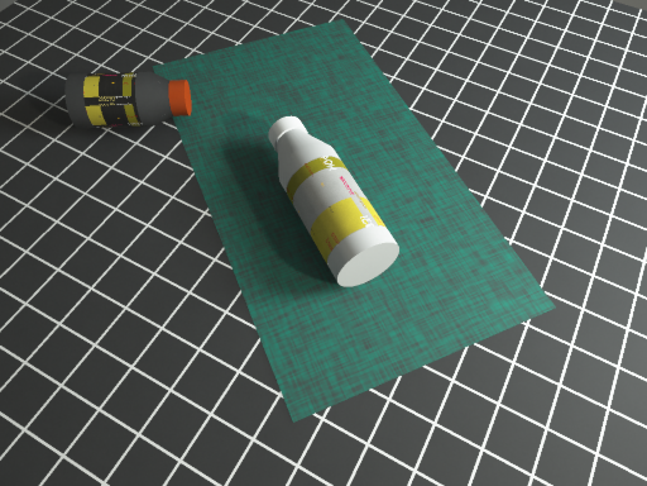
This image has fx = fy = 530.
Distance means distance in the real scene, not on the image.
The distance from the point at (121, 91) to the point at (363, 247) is 24.5cm.
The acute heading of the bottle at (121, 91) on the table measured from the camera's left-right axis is 4°.
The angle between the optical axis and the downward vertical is 33°.
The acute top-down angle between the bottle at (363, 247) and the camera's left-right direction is 64°.
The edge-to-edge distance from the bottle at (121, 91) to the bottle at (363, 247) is 7.8cm.
